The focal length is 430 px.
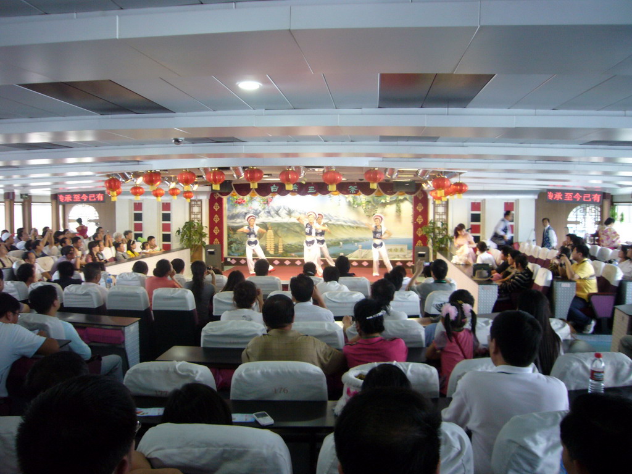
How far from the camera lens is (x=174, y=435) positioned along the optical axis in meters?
1.62

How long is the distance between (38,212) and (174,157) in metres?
14.5

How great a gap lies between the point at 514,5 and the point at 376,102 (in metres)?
2.47

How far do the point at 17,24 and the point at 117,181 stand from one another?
6.91m

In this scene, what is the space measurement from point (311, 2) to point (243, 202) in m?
13.7

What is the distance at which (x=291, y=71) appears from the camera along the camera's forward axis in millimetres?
3281

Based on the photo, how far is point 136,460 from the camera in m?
1.49

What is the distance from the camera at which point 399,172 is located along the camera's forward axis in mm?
11055

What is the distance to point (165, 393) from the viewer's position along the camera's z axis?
2.53 m

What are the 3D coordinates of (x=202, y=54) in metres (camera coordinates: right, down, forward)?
(-0.77, -1.25, 2.96)

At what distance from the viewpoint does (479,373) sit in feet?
7.05

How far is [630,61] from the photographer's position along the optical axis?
302 cm

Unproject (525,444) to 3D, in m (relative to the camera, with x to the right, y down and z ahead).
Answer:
(0.82, 0.81, 1.70)

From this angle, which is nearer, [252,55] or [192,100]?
[252,55]

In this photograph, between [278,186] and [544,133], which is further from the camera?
[278,186]

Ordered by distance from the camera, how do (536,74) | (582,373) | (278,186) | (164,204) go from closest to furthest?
(582,373)
(536,74)
(278,186)
(164,204)

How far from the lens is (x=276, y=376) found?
2.45 metres

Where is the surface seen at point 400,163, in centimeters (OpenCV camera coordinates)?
(179, -154, 916)

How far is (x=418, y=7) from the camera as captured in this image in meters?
2.50

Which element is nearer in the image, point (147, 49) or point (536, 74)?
point (147, 49)

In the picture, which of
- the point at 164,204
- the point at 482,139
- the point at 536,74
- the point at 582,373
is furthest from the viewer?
the point at 164,204

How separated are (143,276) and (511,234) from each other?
1139 centimetres

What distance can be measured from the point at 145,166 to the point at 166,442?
8.70 metres
